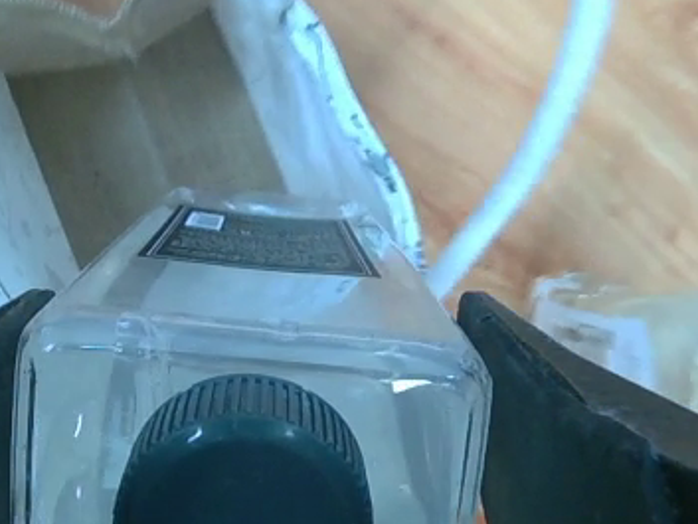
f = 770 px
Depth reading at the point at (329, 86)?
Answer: 26.7 cm.
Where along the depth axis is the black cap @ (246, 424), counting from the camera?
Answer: 9.1 cm.
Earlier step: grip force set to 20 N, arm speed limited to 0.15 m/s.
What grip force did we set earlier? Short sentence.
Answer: The grip force was set to 20 N.
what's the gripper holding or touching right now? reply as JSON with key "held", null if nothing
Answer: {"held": "clear bottle with a dark cap"}
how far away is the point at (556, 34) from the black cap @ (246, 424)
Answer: 39.9 cm.
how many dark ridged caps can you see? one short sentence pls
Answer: There is one dark ridged cap.
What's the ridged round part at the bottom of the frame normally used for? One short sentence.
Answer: It's a screw cap, used to close and open the container.
